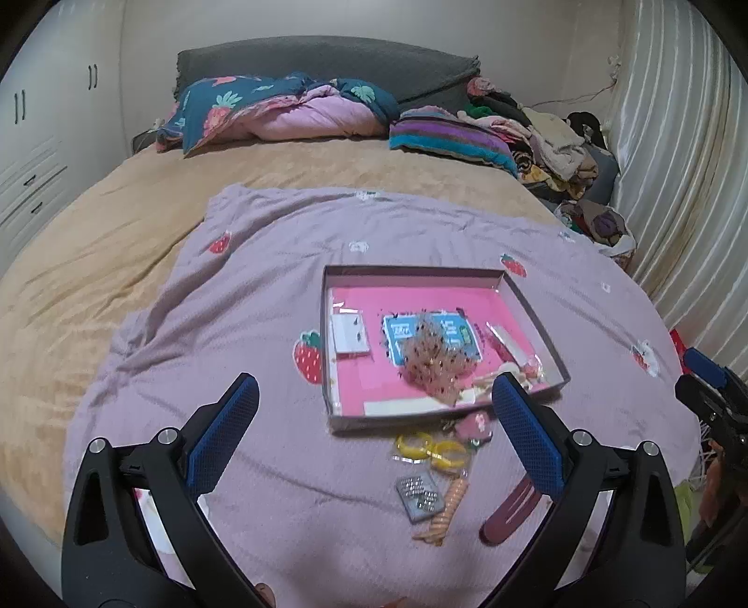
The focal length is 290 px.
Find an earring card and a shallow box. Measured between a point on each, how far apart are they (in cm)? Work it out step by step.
Earring card: pixel (349, 333), depth ≈ 35.3 cm
Shallow box: pixel (423, 272), depth ≈ 44.1 cm
Offset in the image plane ≈ 13.5 cm
Depth offset = 44.1 - 35.3 = 8.8 cm
Total distance = sqrt(offset in the image plane^2 + depth offset^2) = sqrt(13.5^2 + 8.8^2) = 16.1 cm
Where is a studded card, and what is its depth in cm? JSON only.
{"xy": [419, 491], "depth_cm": 21.8}
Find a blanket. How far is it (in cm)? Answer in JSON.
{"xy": [262, 290], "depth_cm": 38.8}
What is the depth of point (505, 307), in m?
0.45
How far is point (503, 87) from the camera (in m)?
1.59
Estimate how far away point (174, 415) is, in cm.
24.1
